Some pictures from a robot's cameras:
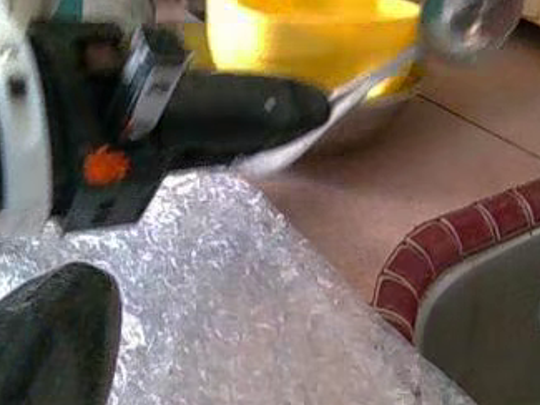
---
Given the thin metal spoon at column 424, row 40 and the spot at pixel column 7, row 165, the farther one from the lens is the thin metal spoon at column 424, row 40.
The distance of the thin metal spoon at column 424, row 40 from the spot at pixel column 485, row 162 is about 0.062 m.
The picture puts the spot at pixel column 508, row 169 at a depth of 0.301 m.
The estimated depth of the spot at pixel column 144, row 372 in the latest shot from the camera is 0.184 m.
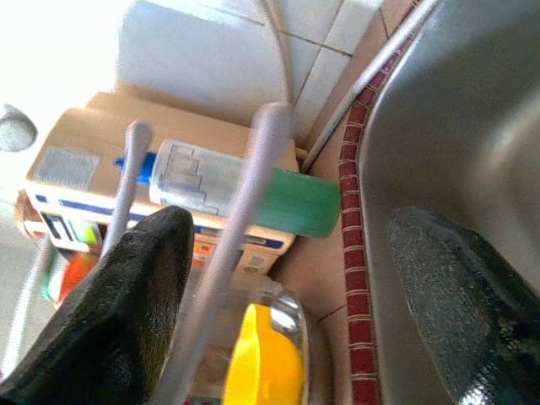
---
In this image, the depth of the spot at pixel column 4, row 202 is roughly 0.658 m.
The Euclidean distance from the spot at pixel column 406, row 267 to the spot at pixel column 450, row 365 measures 0.026 m.
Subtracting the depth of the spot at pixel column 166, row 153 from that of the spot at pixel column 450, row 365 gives -0.217 m.
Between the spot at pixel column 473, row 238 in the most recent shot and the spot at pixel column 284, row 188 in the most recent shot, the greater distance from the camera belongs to the spot at pixel column 284, row 188 in the most recent shot.
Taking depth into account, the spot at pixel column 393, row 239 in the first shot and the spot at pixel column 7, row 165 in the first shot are 0.147 m apart.
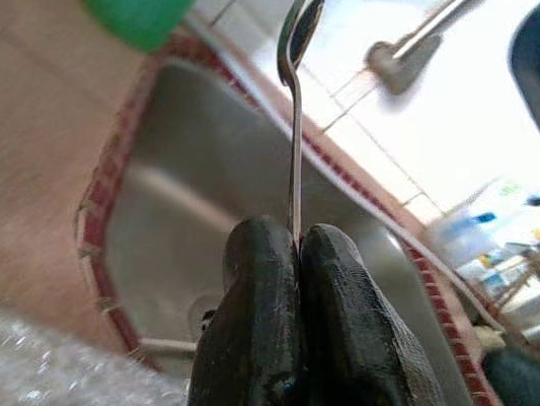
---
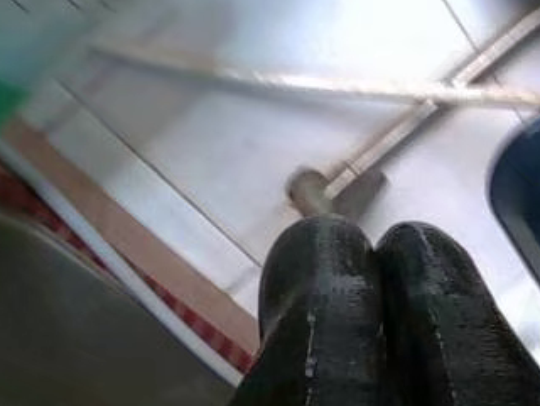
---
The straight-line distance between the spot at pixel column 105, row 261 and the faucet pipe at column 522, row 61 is 0.330 m.
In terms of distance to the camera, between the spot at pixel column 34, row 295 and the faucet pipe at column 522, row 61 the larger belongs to the faucet pipe at column 522, row 61.
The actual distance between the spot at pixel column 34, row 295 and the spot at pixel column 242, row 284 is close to 0.181 m.
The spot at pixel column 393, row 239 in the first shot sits 0.261 m from the camera.
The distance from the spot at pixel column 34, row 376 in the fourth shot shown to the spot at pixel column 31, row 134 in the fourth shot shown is 0.156 m.
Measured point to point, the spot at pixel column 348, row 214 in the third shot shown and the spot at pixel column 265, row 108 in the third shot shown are 0.180 m apart.
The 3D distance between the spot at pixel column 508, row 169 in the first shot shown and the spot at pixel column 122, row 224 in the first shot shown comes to 0.181 m.
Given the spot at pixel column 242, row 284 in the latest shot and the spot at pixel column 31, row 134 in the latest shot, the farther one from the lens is the spot at pixel column 242, row 284 in the latest shot.
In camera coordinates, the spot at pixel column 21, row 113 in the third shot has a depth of 0.167 m.
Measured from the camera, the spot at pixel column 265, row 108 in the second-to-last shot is 0.421 m away.
